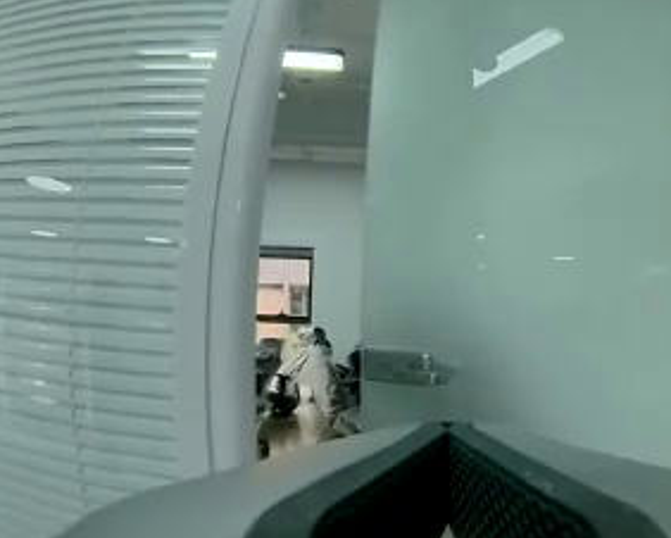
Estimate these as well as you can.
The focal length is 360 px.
depth of the point at <239, 53> - 46.2 cm.
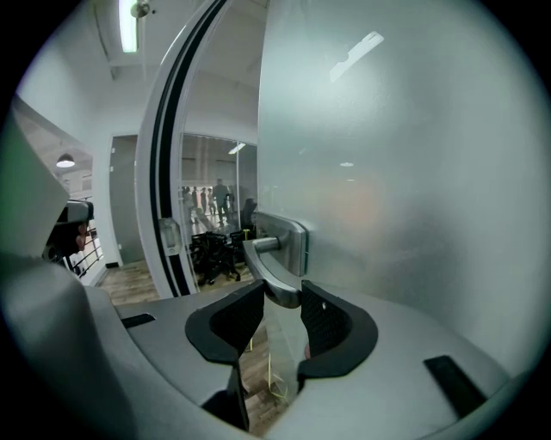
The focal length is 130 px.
depth of the point at <205, 277> - 116.2 cm.
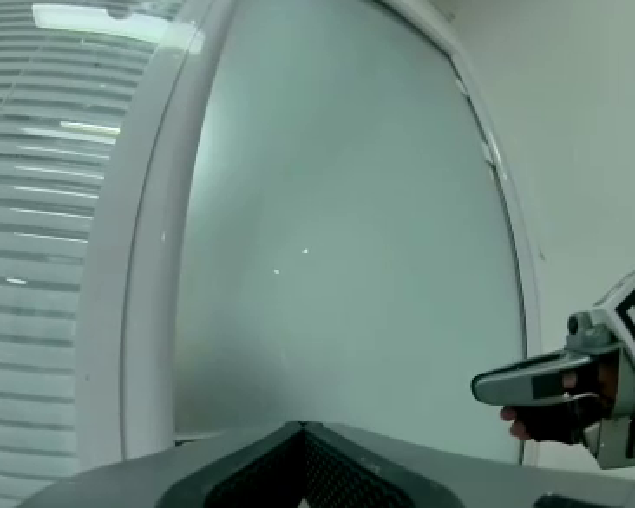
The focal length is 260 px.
depth of the point at <59, 255> - 14.9 cm.
